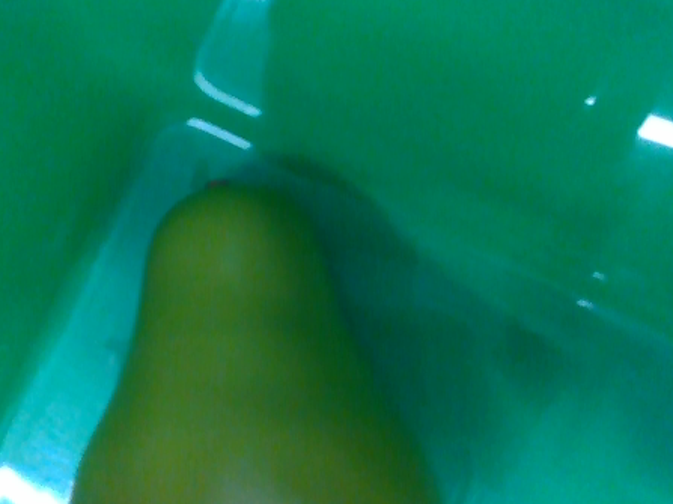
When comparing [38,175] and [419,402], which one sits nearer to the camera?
[38,175]

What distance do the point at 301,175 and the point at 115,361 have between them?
56mm

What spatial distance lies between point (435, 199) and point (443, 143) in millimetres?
16

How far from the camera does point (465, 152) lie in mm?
174

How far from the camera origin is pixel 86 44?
0.484 feet

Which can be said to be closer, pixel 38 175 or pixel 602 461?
pixel 38 175

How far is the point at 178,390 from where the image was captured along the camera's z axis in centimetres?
14.7

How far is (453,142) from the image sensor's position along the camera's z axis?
17.3 centimetres

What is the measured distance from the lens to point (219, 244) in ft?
0.533

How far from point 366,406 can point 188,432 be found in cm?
3.0

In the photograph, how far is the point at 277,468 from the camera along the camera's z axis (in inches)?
5.41

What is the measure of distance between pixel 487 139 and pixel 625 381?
0.203 ft

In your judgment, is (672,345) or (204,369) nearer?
(204,369)

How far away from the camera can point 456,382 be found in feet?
0.637

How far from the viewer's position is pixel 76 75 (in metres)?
0.153

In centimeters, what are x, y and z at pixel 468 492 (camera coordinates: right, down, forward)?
(2.8, 5.1, 19.6)

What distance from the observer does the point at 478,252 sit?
0.191 metres

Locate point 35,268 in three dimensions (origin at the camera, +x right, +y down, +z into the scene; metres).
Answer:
(-0.057, 0.003, 0.173)

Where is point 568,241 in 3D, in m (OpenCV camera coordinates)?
(0.046, -0.002, 0.184)
